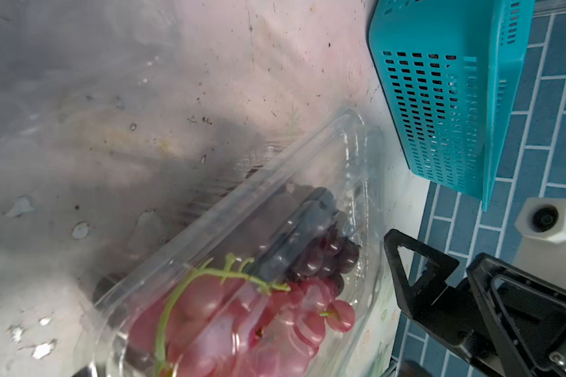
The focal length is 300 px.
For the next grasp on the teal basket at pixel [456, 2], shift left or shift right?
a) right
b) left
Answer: a)
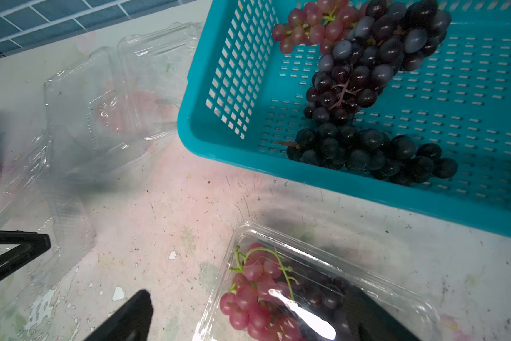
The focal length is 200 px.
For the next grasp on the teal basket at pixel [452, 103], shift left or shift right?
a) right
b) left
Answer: a)
